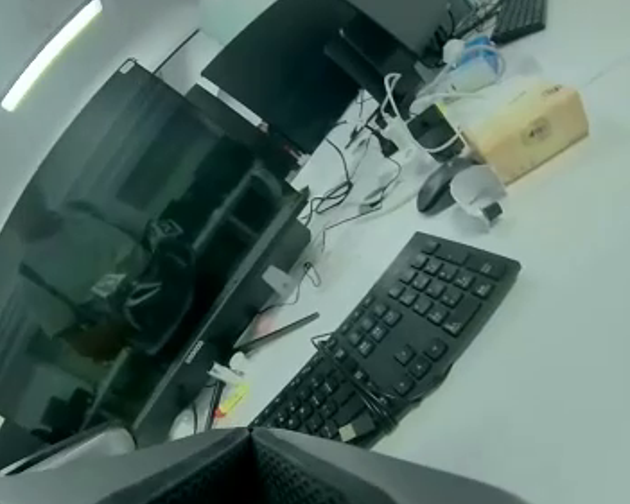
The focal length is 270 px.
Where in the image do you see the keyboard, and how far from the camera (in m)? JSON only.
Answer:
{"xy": [397, 329], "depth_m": 0.252}

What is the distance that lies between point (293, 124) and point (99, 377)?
0.750 m

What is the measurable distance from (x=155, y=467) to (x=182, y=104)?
43.7cm

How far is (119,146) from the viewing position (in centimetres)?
31.2

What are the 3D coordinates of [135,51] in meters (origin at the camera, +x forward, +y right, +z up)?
(2.182, -1.743, 2.227)

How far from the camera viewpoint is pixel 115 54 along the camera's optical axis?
208.4 cm

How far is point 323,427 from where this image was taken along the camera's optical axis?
226mm

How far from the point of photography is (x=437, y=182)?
343 mm

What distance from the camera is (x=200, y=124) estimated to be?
0.365 meters

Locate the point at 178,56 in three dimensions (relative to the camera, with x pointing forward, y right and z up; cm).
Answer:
(247.4, -137.4, 223.2)

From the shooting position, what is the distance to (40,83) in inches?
67.21

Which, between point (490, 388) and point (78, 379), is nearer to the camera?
point (490, 388)

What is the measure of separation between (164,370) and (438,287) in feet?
1.294

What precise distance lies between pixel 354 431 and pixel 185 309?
11.51 inches

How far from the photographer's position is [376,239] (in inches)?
16.66

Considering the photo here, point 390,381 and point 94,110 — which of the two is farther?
point 94,110

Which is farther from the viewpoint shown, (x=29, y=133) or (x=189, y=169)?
(x=29, y=133)

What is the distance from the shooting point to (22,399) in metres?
0.233
